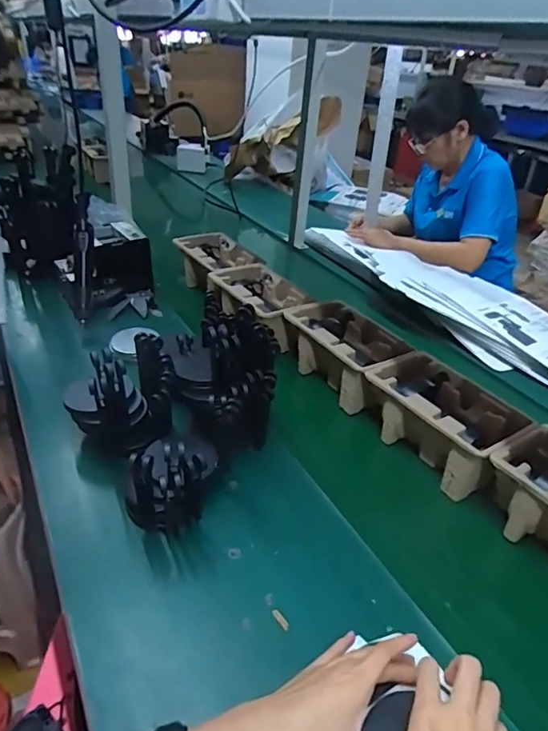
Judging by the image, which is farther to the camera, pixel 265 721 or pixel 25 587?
pixel 25 587

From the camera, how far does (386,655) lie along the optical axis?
1.347 feet

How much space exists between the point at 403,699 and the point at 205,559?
0.883 feet

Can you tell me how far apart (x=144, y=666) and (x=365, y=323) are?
0.654m

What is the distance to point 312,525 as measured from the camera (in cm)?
63.2

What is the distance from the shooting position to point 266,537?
0.614 metres

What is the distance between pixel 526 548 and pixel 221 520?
0.415m

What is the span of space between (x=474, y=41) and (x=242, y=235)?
1.448 metres

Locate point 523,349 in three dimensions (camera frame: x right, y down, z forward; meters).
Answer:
(0.542, -0.034, 1.030)

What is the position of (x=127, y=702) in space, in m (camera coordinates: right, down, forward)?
(-0.141, 0.324, 0.463)

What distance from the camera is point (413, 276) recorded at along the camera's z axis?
1244mm

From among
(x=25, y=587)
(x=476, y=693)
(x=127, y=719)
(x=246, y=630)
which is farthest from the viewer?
(x=25, y=587)

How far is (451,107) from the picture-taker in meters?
1.394

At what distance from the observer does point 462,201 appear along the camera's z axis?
1.445m

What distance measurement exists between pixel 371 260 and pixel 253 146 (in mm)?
1188

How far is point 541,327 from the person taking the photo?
3.678 ft

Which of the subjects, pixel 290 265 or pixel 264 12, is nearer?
pixel 264 12

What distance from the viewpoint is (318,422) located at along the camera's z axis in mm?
961

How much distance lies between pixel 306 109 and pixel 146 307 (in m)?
0.843

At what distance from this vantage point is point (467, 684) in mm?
366

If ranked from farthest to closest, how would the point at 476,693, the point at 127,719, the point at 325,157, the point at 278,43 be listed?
the point at 325,157 → the point at 278,43 → the point at 127,719 → the point at 476,693

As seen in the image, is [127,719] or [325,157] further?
[325,157]

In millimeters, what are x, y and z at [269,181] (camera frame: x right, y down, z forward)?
(-23, -891, 2303)
